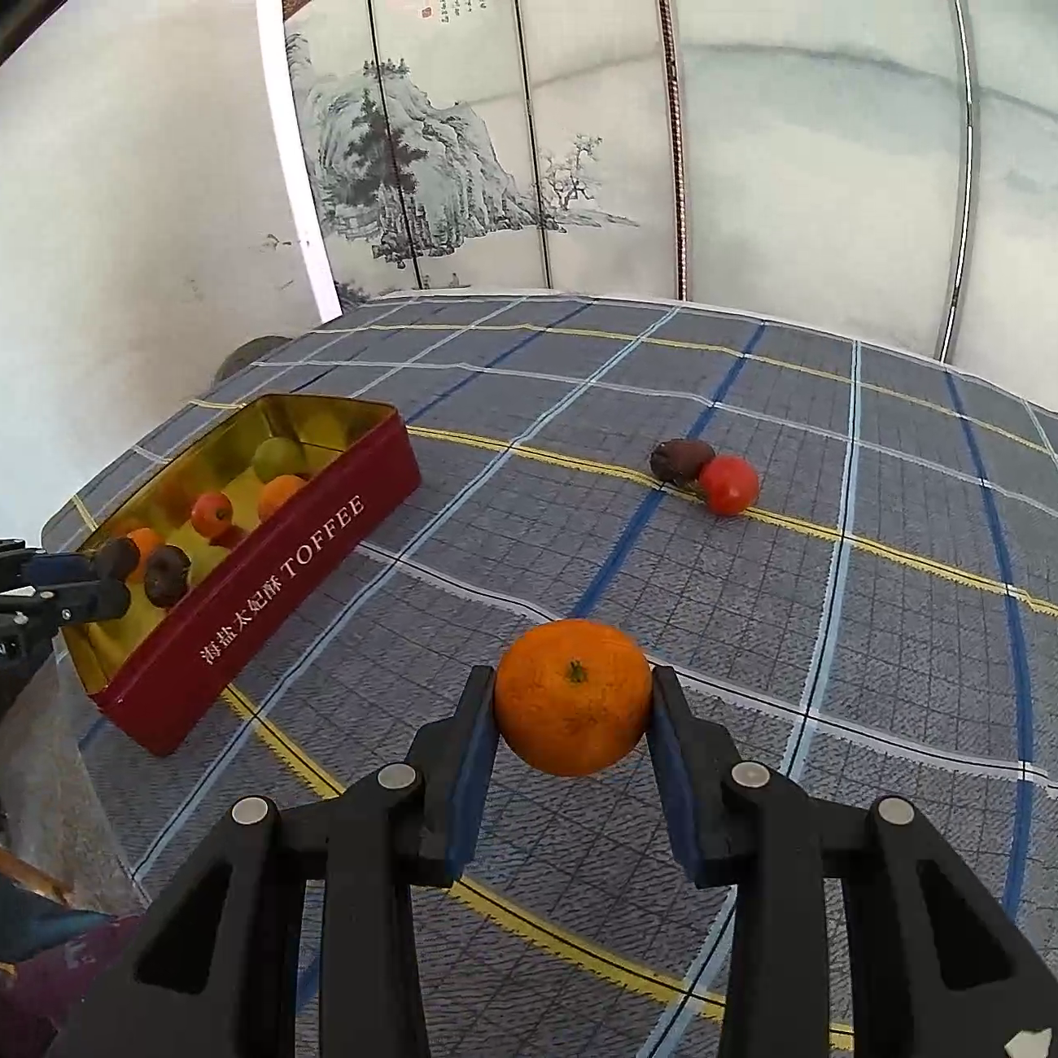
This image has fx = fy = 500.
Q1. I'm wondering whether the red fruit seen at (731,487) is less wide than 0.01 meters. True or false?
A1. false

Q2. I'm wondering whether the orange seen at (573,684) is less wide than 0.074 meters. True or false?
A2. true

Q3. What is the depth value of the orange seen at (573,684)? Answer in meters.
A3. I'd say 0.099 meters.

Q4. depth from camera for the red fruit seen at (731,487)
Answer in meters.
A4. I'd say 0.237 meters.

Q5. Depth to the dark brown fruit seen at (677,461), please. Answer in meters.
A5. Somewhere near 0.256 meters.

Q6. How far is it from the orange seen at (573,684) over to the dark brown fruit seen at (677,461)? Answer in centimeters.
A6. I get 18.3 centimeters.

